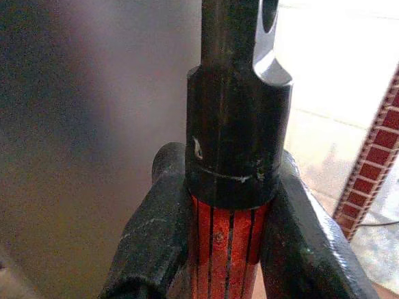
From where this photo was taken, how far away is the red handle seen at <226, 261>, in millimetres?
77 millimetres
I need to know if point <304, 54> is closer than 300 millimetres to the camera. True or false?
false
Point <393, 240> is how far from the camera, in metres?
0.920 metres
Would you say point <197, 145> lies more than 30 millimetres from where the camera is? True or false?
true
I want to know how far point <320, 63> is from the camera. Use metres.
0.614 metres
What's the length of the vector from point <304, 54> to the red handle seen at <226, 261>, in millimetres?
644 millimetres
